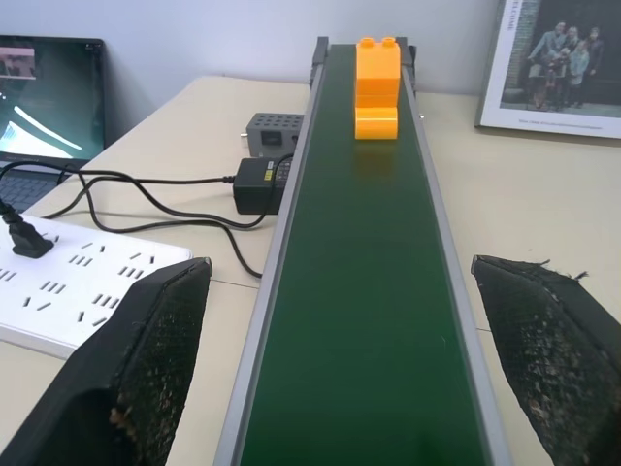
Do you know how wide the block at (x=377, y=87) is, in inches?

1.2 in.

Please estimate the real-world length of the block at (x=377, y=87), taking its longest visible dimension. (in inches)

3.0 in.

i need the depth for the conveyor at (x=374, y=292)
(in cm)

18.3 cm.

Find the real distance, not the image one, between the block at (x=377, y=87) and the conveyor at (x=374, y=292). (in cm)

16.6 cm.

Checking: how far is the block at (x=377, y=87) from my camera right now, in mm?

278 mm.

